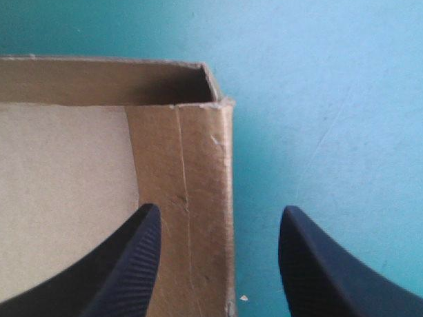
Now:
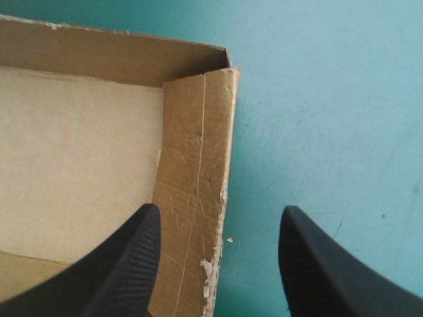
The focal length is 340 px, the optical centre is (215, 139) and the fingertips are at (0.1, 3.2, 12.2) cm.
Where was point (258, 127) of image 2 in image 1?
[267, 147]
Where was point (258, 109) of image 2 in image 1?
[265, 121]
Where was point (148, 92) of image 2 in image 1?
[108, 113]
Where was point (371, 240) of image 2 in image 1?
out of view
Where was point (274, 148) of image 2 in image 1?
[292, 173]
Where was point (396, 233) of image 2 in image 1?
out of view
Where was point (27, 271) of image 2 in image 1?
out of view
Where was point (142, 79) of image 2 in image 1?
[95, 100]
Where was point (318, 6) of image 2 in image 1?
out of view
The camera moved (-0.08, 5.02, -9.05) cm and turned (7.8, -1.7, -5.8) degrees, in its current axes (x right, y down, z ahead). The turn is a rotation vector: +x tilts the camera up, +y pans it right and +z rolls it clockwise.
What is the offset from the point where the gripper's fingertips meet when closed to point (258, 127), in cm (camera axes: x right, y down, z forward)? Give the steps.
In image 1: (267, 147)
Lens distortion: small
Without the rotation = (267, 147) rotated by (-7.8, 1.7, 5.8) degrees = (275, 200)
Parallax in y = 200 - 127 = 73 px
Pixels from centre = 200 - 139 = 61 px
Depth = (focal length · move down - pixels from centre · move ahead) / parallax = (340 · 5.02 - 61 · (-9.05)) / 73 = (1706.8 - (-552.05)) / 73 = 2258.85 / 73 = 30.9 cm
Right of the camera = (x - centre x) · depth / focal length = (258 - 215) · 30.9 / 340 = 3.9 cm
Down from the camera = (y - centre y) · depth / focal length = (127 - 139) · 30.9 / 340 = -1.1 cm
From the fingertips = (right, down, depth) - fingertips = (3.9, -1.1, 30.9) - (0.1, 3.2, 12.2) = (3.8, -4.3, 18.7) cm
Between the fingers? no
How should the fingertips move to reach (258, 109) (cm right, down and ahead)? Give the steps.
In image 1: (265, 121)
Lens distortion: small
Without the rotation = (265, 121) rotated by (-7.8, 1.7, 5.8) degrees = (275, 173)
Parallax in y = 173 - 109 = 64 px
Pixels from centre = 173 - 139 = 34 px
Depth = (focal length · move down - pixels from centre · move ahead) / parallax = (340 · 5.02 - 34 · (-9.05)) / 64 = (1706.8 - (-307.7)) / 64 = 2014.5 / 64 = 31.5 cm
Right of the camera = (x - centre x) · depth / focal length = (258 - 215) · 31.5 / 340 = 4.0 cm
Down from the camera = (y - centre y) · depth / focal length = (109 - 139) · 31.5 / 340 = -2.8 cm
From the fingertips = (right, down, depth) - fingertips = (4.0, -2.8, 31.5) - (0.1, 3.2, 12.2) = (3.9, -6.0, 19.3) cm
Between the fingers? no
